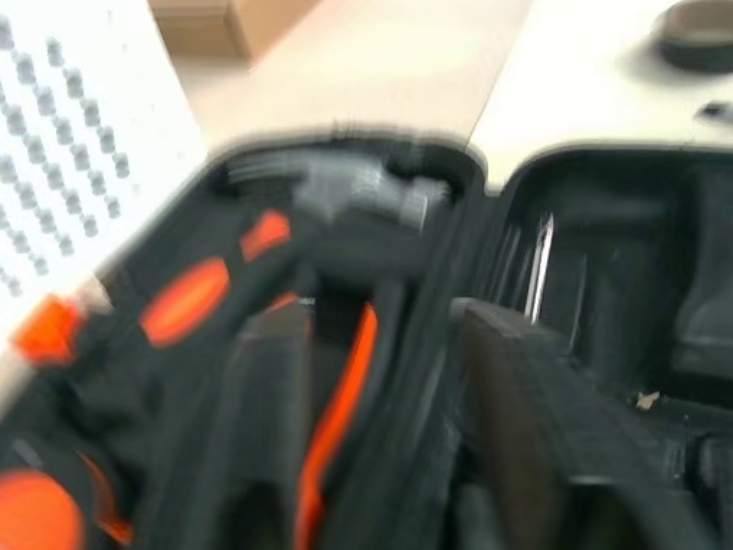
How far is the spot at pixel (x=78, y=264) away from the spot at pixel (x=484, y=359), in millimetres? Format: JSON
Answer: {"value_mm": 233}
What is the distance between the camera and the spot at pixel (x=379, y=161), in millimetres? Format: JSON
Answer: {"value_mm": 240}
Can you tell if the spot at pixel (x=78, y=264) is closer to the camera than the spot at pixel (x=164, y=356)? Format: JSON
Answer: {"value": false}
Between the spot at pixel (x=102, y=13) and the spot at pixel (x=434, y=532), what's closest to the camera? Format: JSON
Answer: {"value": "spot at pixel (x=434, y=532)"}
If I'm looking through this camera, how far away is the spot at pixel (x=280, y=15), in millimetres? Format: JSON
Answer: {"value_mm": 411}
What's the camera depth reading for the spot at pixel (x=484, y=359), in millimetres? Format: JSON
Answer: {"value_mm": 83}
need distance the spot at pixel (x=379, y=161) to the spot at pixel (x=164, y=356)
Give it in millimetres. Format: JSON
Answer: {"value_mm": 117}
